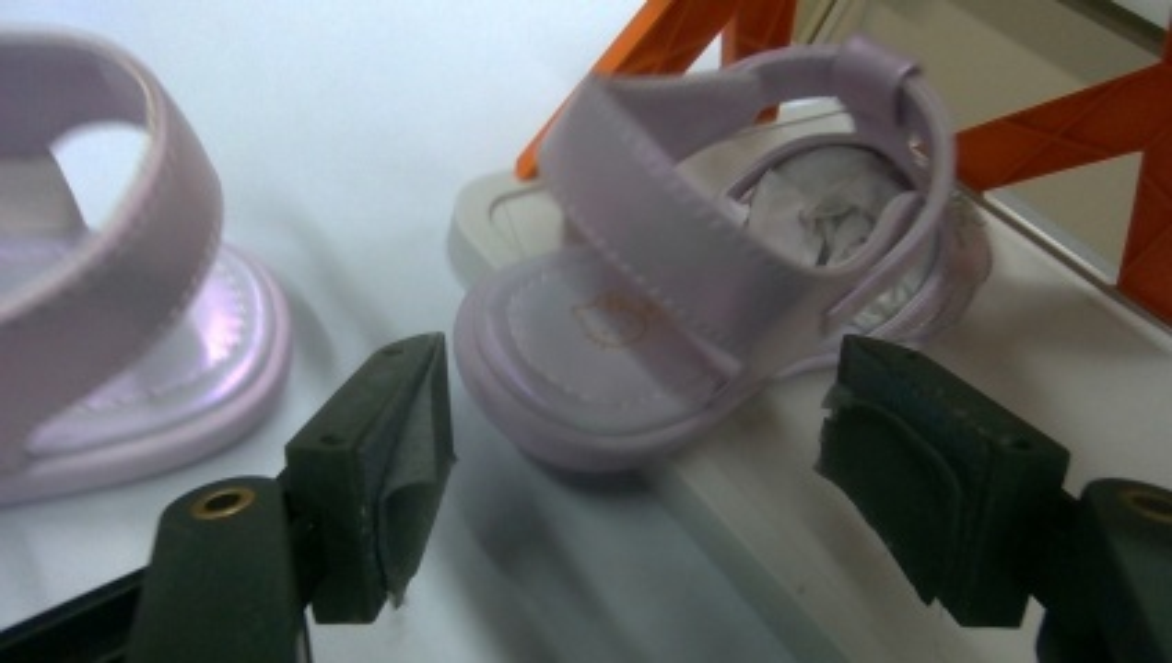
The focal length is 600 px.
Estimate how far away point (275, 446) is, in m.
0.119
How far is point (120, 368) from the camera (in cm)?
7.9
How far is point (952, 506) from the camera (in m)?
0.072
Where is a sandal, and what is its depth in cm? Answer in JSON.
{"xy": [145, 319], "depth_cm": 7.7}
